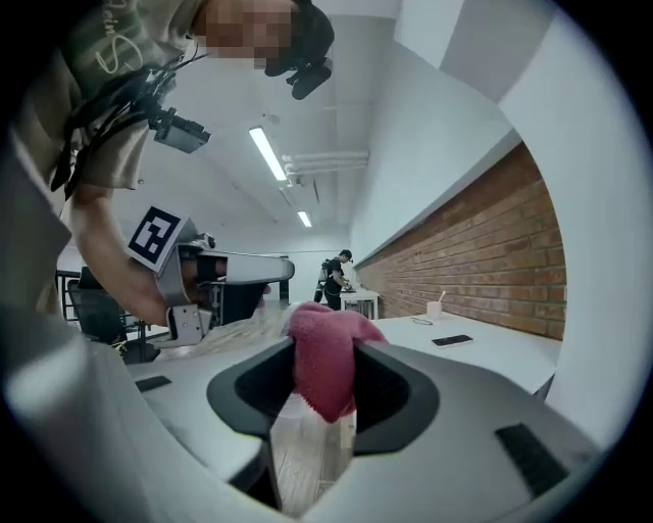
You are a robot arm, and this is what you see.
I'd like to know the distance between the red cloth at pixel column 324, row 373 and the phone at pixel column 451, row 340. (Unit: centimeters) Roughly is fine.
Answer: 63 cm
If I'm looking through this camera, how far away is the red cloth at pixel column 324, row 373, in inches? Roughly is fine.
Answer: 3 in
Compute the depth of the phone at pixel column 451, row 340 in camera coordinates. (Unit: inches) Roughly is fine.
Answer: 17 in
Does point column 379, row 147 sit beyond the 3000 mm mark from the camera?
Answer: no
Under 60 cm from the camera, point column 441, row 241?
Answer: no
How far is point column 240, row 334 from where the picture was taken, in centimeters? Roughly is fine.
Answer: 240 cm
